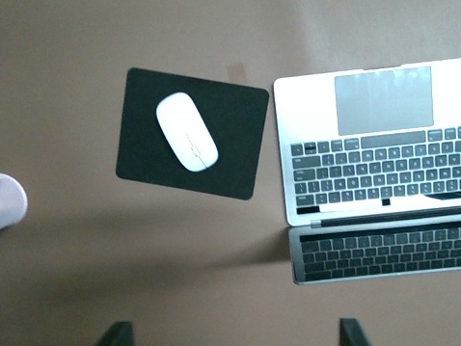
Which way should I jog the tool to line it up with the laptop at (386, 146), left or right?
right
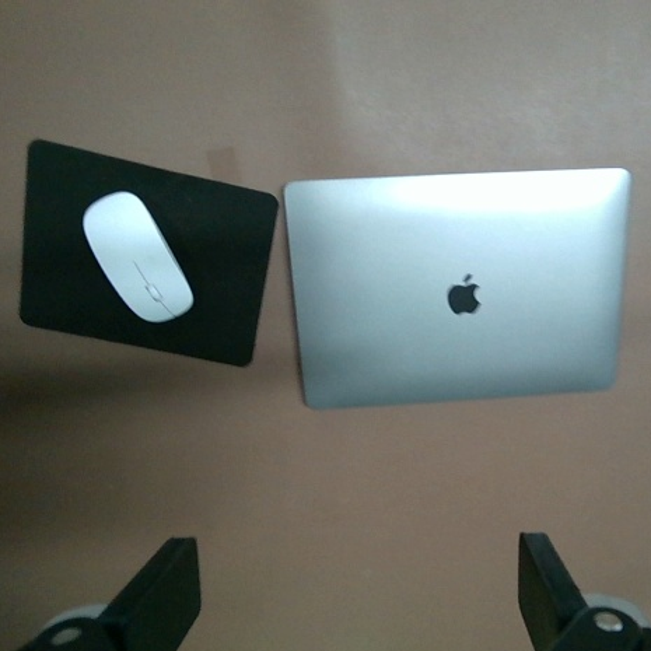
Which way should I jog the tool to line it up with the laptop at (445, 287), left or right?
right
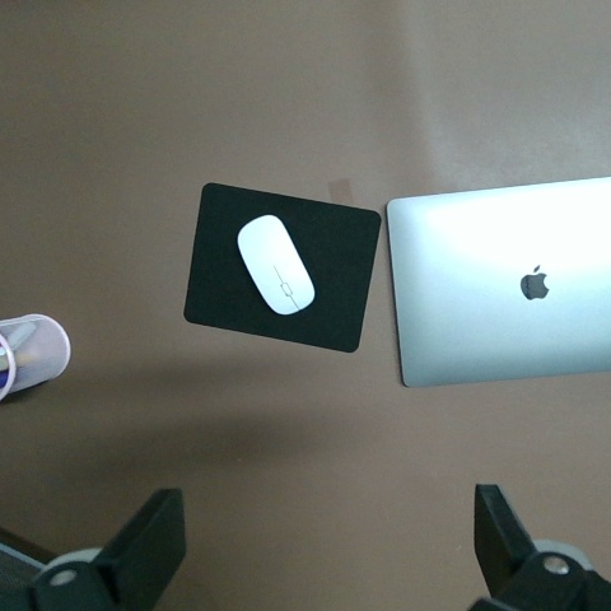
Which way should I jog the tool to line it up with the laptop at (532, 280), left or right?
right
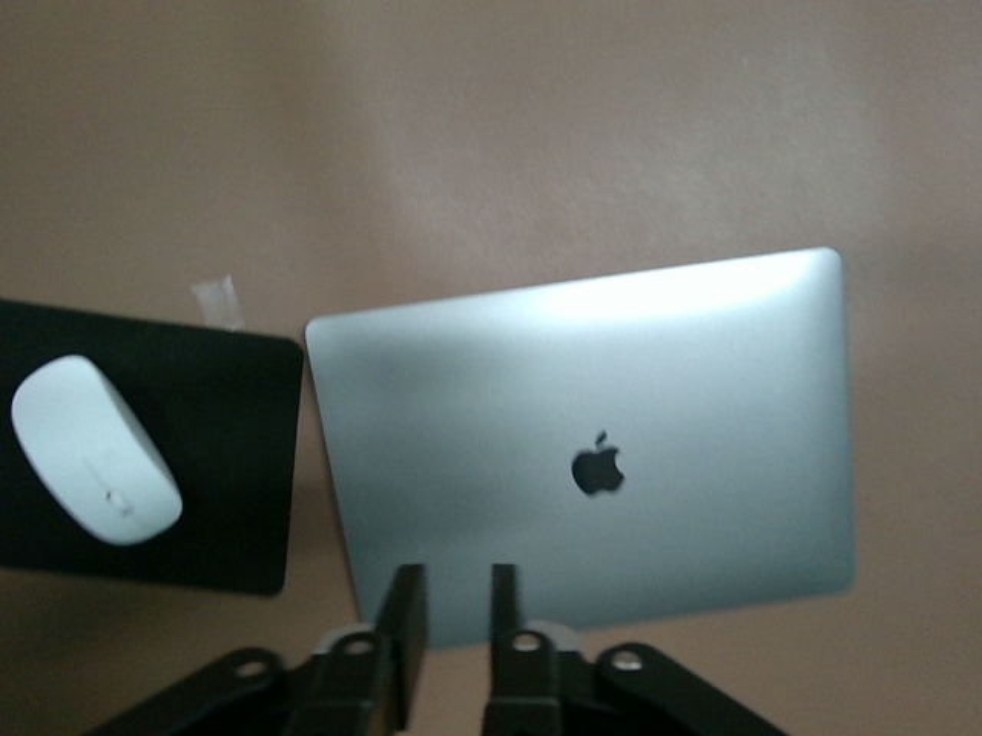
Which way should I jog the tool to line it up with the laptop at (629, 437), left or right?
right
